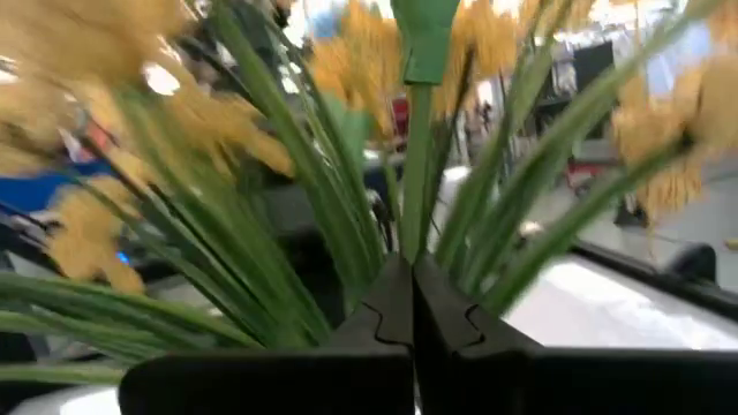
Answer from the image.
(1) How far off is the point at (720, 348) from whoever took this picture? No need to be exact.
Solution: Around 0.31 m
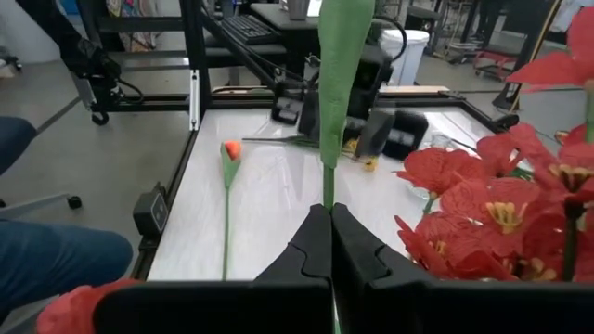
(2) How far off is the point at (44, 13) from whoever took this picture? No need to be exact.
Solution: Around 0.60 m
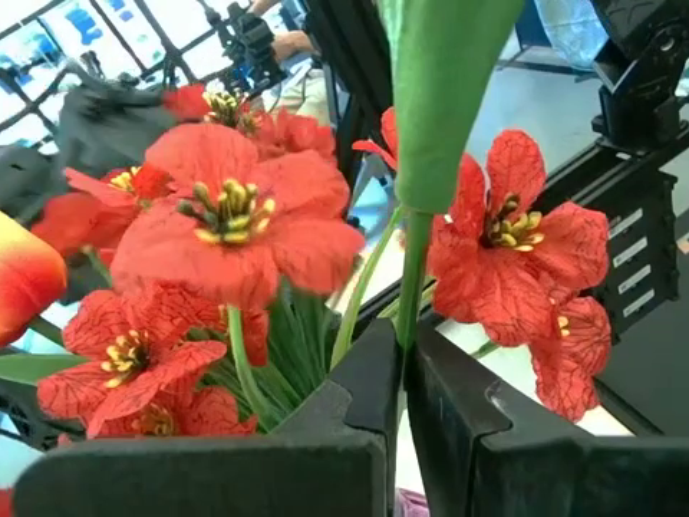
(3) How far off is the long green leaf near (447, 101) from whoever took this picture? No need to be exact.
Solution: Around 0.07 m
